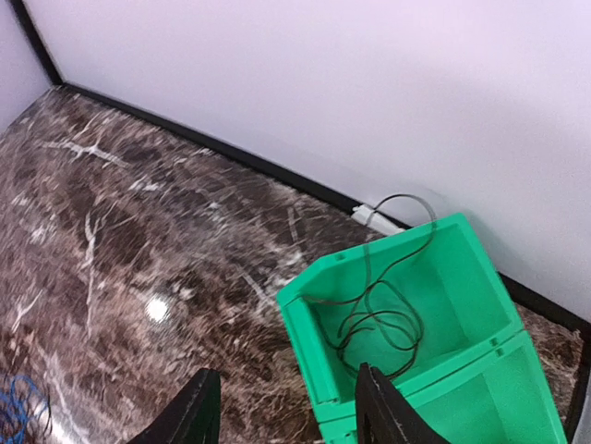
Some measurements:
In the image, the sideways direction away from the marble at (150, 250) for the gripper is right.
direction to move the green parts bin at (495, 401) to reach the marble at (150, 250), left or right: left
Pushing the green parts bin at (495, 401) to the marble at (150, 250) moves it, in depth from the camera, farther
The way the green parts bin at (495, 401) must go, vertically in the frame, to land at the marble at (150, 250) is up.
